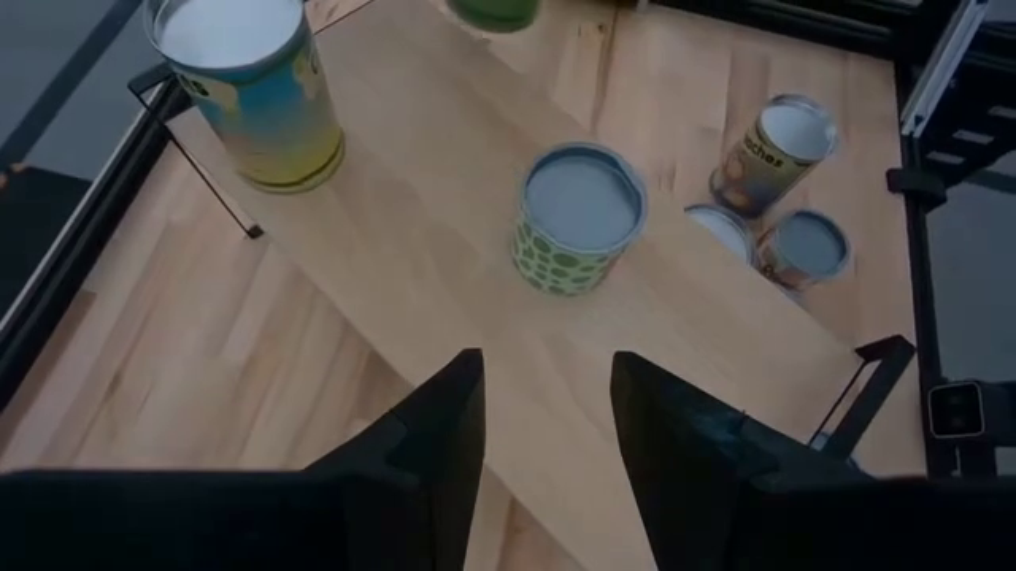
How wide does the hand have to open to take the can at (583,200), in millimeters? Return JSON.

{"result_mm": 60}

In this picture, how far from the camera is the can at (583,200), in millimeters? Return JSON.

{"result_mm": 260}

